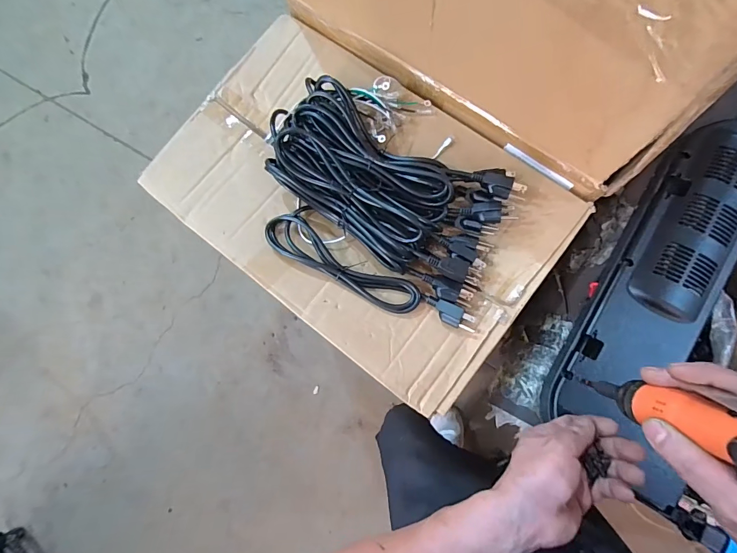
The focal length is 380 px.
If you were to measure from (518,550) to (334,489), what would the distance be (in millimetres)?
1173

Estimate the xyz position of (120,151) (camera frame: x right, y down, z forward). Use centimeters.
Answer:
(-102.0, -51.6, 156.3)

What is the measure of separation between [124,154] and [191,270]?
569mm

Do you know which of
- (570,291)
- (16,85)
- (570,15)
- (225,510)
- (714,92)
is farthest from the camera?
(16,85)

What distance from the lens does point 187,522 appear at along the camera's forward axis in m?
1.377

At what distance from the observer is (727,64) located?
264 millimetres

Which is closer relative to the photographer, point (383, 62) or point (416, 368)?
point (416, 368)

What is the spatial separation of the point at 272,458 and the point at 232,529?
27.2cm

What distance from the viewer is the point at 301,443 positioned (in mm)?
1403

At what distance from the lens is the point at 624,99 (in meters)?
0.345

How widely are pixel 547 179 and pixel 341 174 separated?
0.268 metres

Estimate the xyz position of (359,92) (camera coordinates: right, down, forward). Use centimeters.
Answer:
(-1.2, -25.0, 51.6)

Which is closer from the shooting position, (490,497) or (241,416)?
(490,497)

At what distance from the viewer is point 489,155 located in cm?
50.9

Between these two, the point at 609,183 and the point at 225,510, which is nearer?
the point at 609,183

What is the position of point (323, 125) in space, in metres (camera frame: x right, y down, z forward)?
(-0.059, -0.199, 0.502)

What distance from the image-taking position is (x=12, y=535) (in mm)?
1437

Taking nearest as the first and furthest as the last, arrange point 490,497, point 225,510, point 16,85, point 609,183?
point 490,497, point 609,183, point 225,510, point 16,85

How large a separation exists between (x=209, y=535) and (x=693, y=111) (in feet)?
5.668

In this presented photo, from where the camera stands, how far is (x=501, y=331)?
18.48 inches

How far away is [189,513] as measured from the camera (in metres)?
1.388

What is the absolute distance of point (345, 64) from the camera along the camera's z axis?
0.560 meters

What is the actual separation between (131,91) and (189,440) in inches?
58.66
